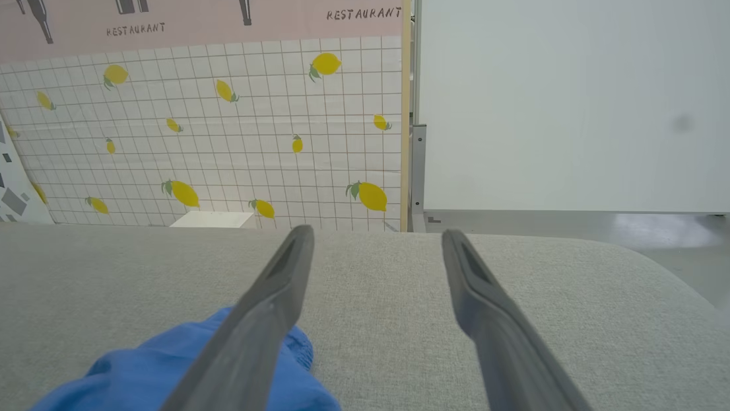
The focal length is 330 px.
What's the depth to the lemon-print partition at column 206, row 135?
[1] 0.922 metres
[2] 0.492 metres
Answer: 1
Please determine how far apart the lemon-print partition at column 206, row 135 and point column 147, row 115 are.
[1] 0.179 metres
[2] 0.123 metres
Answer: 1
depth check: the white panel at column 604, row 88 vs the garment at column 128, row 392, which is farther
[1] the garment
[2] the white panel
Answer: 2
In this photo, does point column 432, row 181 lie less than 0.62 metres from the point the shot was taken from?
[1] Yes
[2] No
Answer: 2
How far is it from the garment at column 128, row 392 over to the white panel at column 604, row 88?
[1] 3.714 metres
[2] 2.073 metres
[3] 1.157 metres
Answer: 3
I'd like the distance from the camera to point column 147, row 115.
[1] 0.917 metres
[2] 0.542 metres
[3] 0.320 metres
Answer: 1
